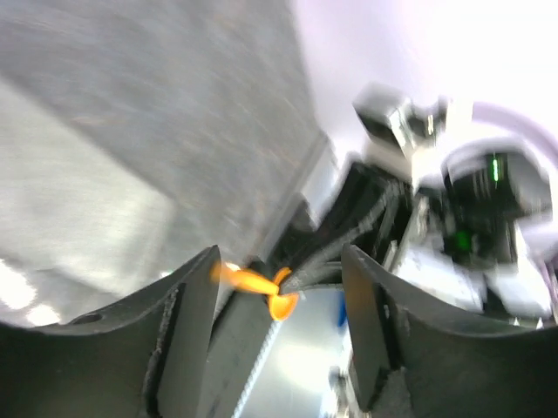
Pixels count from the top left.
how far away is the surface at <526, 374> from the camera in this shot 4.2 cm.
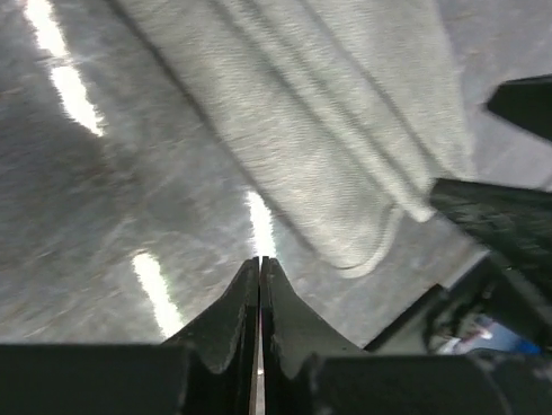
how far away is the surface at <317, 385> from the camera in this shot 3.3 cm.
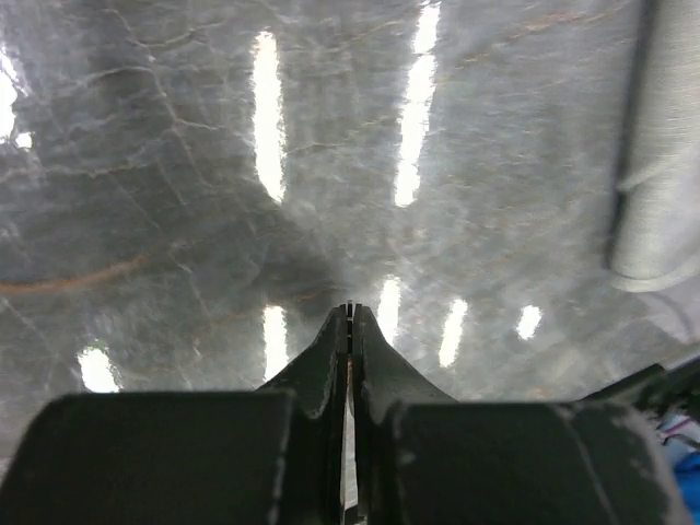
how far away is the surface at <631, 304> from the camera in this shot 28.0 cm.
